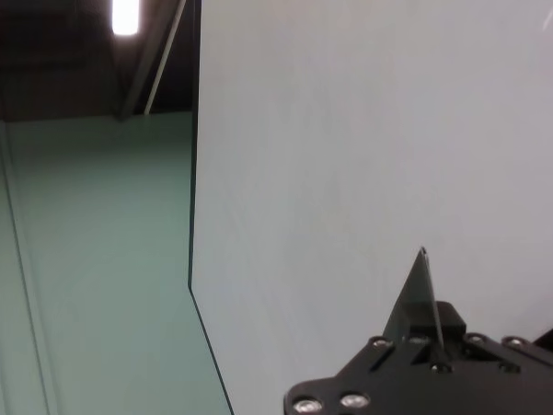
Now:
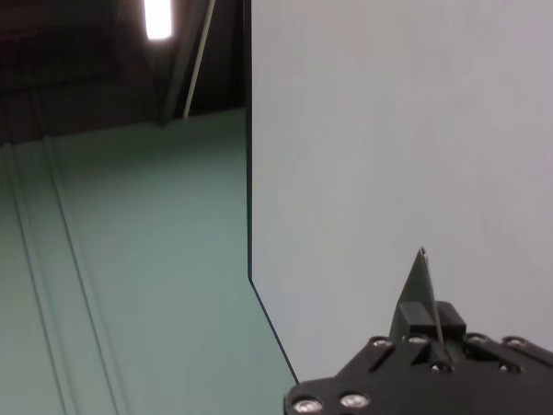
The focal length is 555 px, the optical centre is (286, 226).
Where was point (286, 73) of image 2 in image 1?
[228, 102]
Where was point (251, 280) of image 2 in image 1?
[190, 288]
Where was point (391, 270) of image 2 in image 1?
[305, 303]
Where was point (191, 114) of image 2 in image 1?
[153, 111]
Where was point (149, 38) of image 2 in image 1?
[115, 32]
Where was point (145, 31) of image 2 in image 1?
[111, 25]
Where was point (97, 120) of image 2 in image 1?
[55, 109]
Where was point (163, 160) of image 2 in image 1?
[120, 156]
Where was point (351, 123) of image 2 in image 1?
[278, 162]
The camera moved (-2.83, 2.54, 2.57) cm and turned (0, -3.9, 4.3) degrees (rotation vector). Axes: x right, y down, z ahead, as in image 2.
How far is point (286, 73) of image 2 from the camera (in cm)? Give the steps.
In image 1: (228, 102)
Lens distortion: small
Corrected for the turn = (228, 102) rotated by (0, 3.9, -4.3) degrees = (257, 106)
Disparity in y = 106 - 73 = 33 px
Pixels from centre = 106 - 226 = -120 px
Depth = (focal length · move down - pixels from centre · move ahead) / disparity = (555 · 2.54 - (-120) · 2.57) / 33 = (1409.7 - (-308.4)) / 33 = 1718.1 / 33 = 52.1 cm
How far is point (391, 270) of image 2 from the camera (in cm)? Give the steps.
In image 1: (305, 303)
Lens distortion: small
Corrected for the turn = (305, 303) rotated by (0, 3.9, -4.3) degrees = (349, 300)
Disparity in x = 349 - 391 = -42 px
Pixels from centre = 349 - 286 = 63 px
Depth = (focal length · move right - pixels from centre · move ahead) / disparity = (555 · (-2.83) - 63 · 2.57) / (-42) = (-1570.65 - 161.91) / (-42) = -1732.56 / (-42) = 41.3 cm
